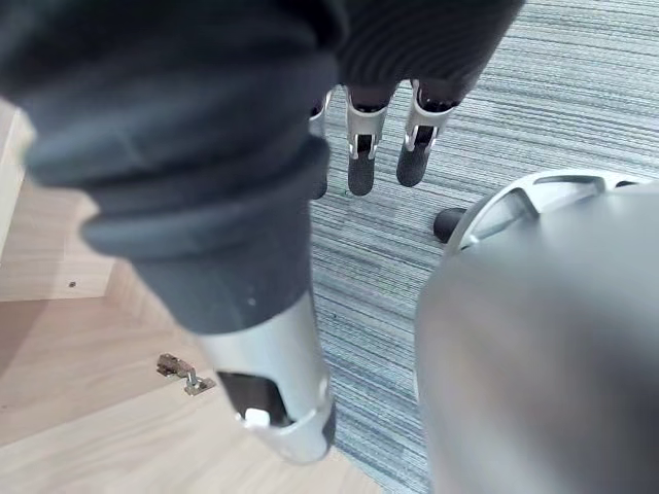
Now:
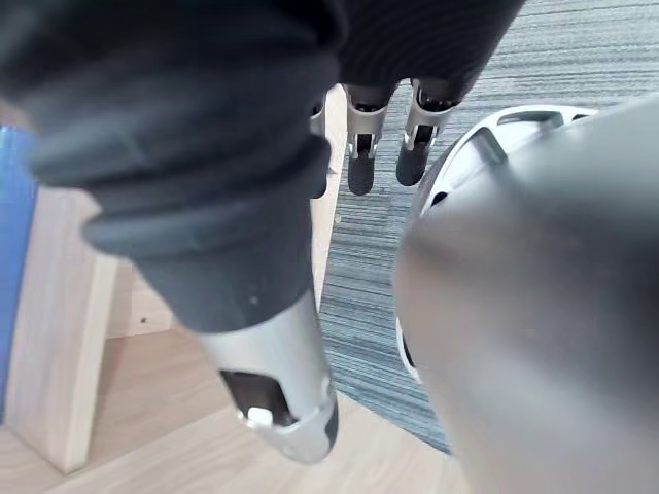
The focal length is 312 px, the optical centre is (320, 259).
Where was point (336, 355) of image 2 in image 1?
hidden
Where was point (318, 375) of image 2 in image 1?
on the gripper
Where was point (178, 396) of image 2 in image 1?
[87, 379]
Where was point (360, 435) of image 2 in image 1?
hidden
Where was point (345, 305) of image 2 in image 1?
hidden
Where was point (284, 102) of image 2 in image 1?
on the gripper
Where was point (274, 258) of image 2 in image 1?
on the gripper
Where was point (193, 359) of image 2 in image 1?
[118, 335]
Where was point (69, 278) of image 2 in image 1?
out of view
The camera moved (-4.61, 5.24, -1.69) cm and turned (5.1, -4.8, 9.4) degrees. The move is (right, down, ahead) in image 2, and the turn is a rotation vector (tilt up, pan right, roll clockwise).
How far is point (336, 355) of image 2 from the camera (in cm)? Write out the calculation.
Same point in image 1: hidden, so can't triangulate
Estimated depth ≈ 67.2 cm
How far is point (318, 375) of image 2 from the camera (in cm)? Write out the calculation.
Same point in image 1: it moves with the camera, so can't triangulate
Estimated depth ≈ 7.5 cm
